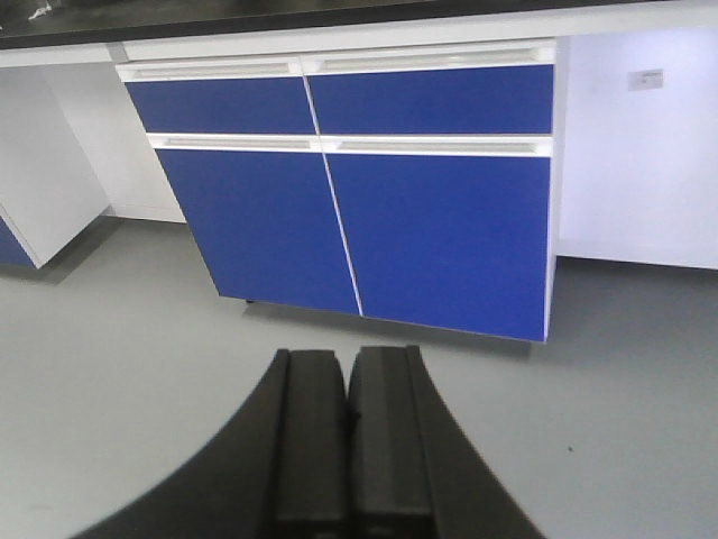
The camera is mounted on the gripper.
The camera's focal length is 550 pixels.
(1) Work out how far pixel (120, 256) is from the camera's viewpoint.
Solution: Roughly 178.8 centimetres.
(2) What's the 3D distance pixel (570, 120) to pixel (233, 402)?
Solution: Best guess: 94.2 centimetres.
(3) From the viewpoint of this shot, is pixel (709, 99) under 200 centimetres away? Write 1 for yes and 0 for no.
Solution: 1
